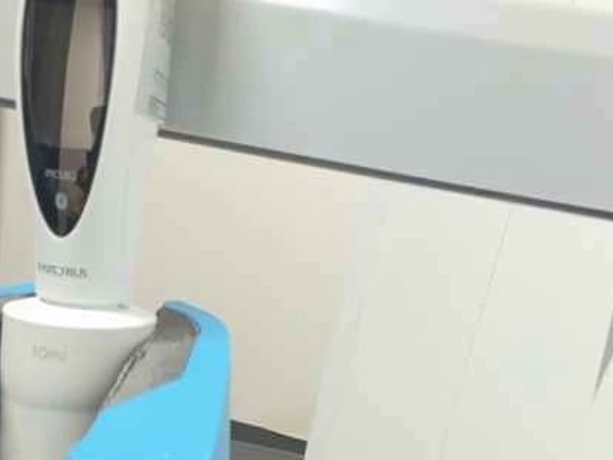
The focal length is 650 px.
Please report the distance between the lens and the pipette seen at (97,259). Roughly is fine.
approximately 11 centimeters
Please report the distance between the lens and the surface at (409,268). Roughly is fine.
approximately 38 centimeters
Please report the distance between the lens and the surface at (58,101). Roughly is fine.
approximately 11 centimeters
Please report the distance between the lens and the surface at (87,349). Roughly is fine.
approximately 11 centimeters
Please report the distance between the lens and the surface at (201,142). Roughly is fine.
approximately 19 centimeters
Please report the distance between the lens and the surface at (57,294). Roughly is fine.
approximately 11 centimeters
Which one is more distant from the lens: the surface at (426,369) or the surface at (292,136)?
the surface at (426,369)
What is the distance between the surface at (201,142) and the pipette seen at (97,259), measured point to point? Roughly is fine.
approximately 8 centimeters
